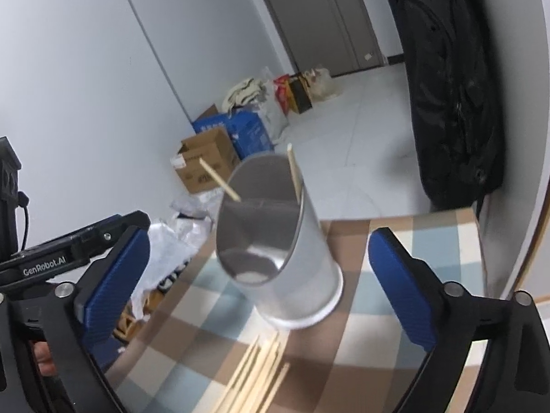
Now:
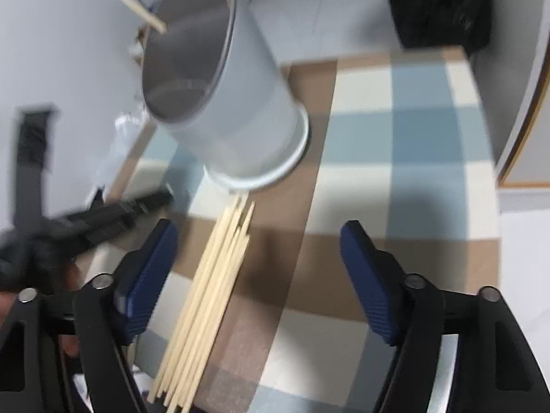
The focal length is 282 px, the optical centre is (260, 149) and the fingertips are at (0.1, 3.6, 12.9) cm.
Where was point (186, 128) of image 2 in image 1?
[251, 288]
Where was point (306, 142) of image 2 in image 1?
[340, 295]
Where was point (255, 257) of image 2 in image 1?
[293, 379]
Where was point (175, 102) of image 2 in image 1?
[244, 264]
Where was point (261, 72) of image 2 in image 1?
[315, 249]
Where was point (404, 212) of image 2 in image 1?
[410, 350]
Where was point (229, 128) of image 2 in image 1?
[287, 291]
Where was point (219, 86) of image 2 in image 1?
[285, 267]
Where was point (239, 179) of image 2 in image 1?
[283, 320]
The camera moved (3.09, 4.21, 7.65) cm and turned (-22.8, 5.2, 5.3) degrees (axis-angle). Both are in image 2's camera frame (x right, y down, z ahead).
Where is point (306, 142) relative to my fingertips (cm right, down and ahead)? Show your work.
Same point in image 1: (340, 295)
Lens distortion: too large to triangulate
Estimated depth ≈ 26.8 cm
Right of the camera = (x − centre x) × depth ÷ focal length = (306 − 260) × 26.8 ÷ 282 = 4.4 cm
Down from the camera = (y − centre y) × depth ÷ focal length = (142 − 149) × 26.8 ÷ 282 = -0.7 cm
From the fingertips = (right, down, depth) − fingertips = (4.4, -0.7, 26.8) − (0.1, 3.6, 12.9) = (4.3, -4.3, 13.9) cm
Between the fingers? no
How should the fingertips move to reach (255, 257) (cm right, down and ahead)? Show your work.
Same point in image 1: (293, 379)
Lens distortion: too large to triangulate
Estimated depth ≈ 21.7 cm
Right of the camera ≈ -0.4 cm
Down from the camera ≈ 8.8 cm
From the fingertips = (right, down, depth) − fingertips = (-0.4, 8.8, 21.7) − (0.1, 3.6, 12.9) = (-0.5, 5.2, 8.8) cm
Between the fingers? no
